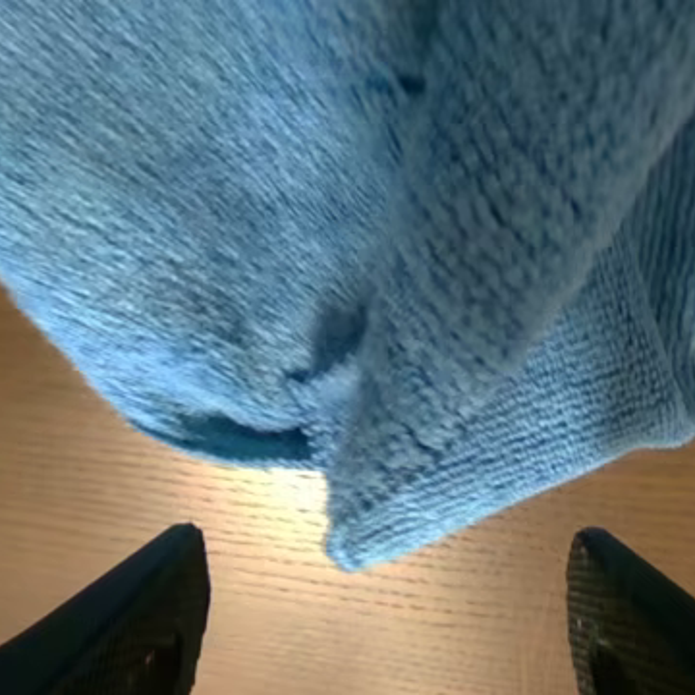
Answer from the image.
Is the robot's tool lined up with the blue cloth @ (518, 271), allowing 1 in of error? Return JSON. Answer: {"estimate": false}
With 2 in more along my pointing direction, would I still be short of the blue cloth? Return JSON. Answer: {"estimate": false}
